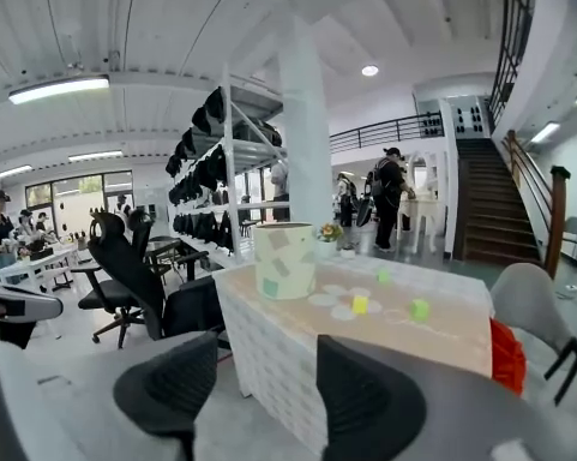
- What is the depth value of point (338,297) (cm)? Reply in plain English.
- Point (338,297) has a depth from the camera of 45.4 cm.
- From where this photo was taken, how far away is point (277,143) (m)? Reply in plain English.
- From the viewpoint of this photo, point (277,143) is 1.373 m away.
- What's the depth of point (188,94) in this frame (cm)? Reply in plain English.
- Along the camera's viewing axis, point (188,94) is 223.4 cm out.
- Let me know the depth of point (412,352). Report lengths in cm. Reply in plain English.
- In camera coordinates, point (412,352) has a depth of 24.1 cm.
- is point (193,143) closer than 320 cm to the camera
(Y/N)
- Y
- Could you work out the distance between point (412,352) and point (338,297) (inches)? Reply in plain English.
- From point (412,352) to point (338,297) it is 9.0 in.
